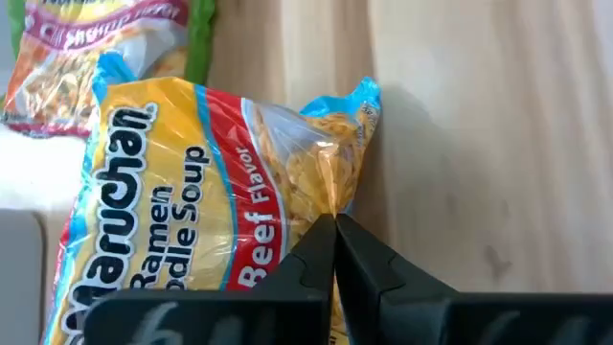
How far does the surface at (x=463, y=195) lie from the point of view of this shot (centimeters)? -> 12.0 cm.
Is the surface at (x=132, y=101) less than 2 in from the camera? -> No.
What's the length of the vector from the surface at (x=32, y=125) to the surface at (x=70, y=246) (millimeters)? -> 122 mm.
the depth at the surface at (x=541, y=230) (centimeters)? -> 11.0 cm.
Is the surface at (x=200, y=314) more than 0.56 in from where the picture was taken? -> Yes.
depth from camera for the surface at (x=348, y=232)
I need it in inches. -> 3.5 in.
